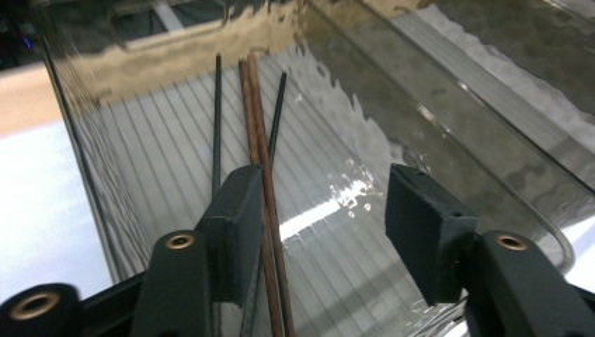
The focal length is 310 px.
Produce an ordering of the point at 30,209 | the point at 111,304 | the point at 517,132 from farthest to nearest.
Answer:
the point at 30,209, the point at 517,132, the point at 111,304

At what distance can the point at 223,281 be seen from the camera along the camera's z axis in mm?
74

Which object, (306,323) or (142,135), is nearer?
(306,323)

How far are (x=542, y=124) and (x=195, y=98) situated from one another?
0.989ft

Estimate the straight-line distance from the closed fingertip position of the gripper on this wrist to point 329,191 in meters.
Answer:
0.097

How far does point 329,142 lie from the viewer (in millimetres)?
231

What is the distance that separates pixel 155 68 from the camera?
9.43 inches

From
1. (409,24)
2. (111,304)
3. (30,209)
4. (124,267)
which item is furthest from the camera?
(409,24)

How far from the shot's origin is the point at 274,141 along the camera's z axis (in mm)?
226

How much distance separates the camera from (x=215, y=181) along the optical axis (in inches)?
7.99

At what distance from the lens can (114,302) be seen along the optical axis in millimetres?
63

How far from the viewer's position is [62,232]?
0.179 meters

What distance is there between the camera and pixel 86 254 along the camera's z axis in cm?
17.4

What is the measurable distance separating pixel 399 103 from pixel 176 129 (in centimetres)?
15.7

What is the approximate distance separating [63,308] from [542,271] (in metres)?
0.088

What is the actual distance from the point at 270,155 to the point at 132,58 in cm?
12.8

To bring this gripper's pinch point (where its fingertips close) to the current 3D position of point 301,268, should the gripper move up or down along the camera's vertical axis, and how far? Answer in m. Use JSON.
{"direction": "down", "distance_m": 0.052}

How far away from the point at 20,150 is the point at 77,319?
0.213 metres

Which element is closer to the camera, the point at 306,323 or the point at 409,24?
the point at 306,323

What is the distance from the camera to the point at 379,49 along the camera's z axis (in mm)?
212

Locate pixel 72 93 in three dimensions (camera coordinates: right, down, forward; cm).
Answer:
(-12.1, -4.0, 16.2)

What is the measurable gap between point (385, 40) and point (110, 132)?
204mm

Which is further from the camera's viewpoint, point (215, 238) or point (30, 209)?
point (30, 209)

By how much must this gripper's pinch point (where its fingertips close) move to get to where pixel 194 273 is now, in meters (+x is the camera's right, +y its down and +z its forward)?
(-0.030, 0.013, -0.055)

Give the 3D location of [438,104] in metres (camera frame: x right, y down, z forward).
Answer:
(0.087, -0.040, 0.189)

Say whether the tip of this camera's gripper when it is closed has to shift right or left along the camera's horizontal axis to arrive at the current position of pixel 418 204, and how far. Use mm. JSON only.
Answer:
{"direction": "right", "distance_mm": 23}

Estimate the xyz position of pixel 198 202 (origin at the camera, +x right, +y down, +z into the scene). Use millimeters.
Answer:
(-64, 22, 196)
